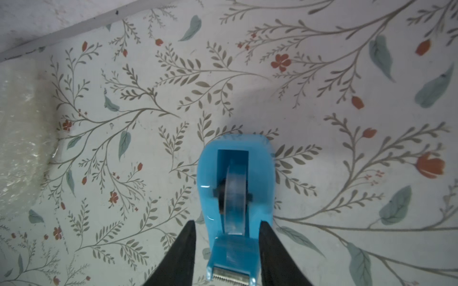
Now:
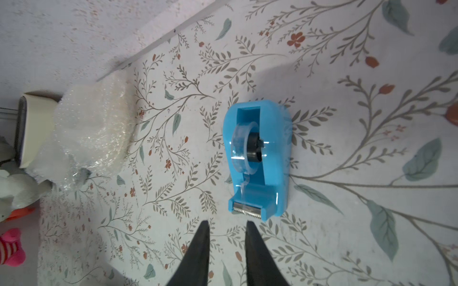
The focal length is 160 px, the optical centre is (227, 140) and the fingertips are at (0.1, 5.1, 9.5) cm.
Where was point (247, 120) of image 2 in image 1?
[228, 160]
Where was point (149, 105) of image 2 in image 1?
[80, 115]
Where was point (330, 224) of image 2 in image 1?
[312, 268]
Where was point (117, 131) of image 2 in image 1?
[23, 155]
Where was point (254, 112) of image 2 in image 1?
[238, 152]
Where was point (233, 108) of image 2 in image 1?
[211, 146]
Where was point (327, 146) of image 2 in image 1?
[311, 187]
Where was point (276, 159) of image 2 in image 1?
[264, 210]
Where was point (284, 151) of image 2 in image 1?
[272, 198]
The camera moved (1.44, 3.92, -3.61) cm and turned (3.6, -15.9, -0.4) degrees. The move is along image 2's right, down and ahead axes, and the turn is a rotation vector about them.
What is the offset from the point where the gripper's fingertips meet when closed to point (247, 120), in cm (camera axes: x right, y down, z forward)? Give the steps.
Same point in image 1: (228, 160)
Lens distortion: small
Without the rotation = (228, 160) rotated by (-3.6, 15.9, 0.4) degrees = (274, 172)
Disparity in y = 172 - 120 = 52 px
Pixels from centre = 172 - 140 = 32 px
Depth = (focal length × move down - pixels from centre × move ahead) / disparity = (160 × 3.92 - 32 × (-3.61)) / 52 = (627.2 - (-115.52)) / 52 = 742.72 / 52 = 14.3 cm
Right of the camera = (x - centre x) × depth / focal length = (247 - 227) × 14.3 / 160 = 1.8 cm
Down from the camera = (y - centre y) × depth / focal length = (120 - 140) × 14.3 / 160 = -1.8 cm
Offset = (right, down, depth) - fingertips = (1.8, -1.8, 14.3) - (0.1, 5.1, 9.5) = (1.7, -6.9, 4.8) cm
Is that point where the fingertips would close? no
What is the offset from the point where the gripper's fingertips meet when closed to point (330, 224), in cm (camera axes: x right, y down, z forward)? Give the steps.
Same point in image 1: (312, 268)
Lens distortion: small
Without the rotation = (312, 268) rotated by (-3.6, 15.9, 0.4) degrees = (388, 320)
Disparity in y = 320 - 224 = 96 px
Pixels from centre = 320 - 140 = 180 px
Depth = (focal length × move down - pixels from centre × move ahead) / disparity = (160 × 3.92 - 180 × (-3.61)) / 96 = (627.2 - (-649.8)) / 96 = 1277 / 96 = 13.3 cm
Right of the camera ≈ 8.6 cm
Down from the camera ≈ 6.6 cm
Offset = (right, down, depth) - fingertips = (8.6, 6.6, 13.3) - (0.1, 5.1, 9.5) = (8.5, 1.5, 3.8) cm
Is that point where the fingertips would close? no
